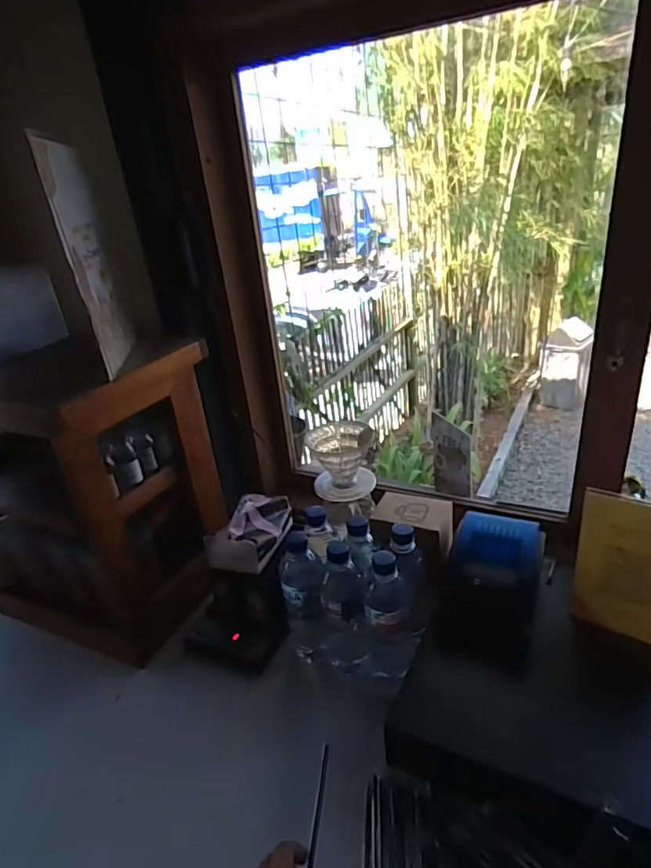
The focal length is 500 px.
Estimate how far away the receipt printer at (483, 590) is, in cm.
71.8
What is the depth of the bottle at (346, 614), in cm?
72.1
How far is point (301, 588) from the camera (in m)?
0.723
